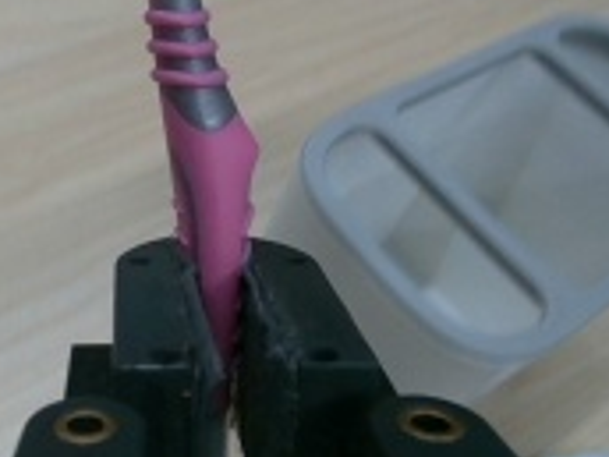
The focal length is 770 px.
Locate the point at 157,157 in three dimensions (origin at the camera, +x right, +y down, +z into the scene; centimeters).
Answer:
(-6.4, -3.1, 33.1)

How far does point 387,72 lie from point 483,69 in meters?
0.17

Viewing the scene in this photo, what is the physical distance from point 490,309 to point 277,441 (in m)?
0.13

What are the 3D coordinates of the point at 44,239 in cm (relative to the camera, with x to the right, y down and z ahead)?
(-10.1, 0.4, 28.7)

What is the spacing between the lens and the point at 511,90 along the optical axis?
0.28 meters

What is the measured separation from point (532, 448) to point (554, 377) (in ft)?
0.12

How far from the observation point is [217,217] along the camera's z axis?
0.303ft

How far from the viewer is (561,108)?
0.896ft

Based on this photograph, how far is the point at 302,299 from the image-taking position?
0.09 meters

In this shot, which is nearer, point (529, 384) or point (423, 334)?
point (423, 334)

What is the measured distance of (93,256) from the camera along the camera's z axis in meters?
0.29

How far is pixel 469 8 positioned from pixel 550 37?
0.23 m

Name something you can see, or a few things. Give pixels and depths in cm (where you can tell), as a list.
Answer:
- grey holder [536,189]
- pink toothbrush [203,189]: 9.2 cm

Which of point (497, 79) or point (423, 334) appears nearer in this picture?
point (423, 334)

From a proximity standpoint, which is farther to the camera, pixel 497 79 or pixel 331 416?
pixel 497 79

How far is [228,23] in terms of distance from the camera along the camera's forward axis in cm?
40.1

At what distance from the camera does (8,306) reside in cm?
26.5

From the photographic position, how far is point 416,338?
0.608ft
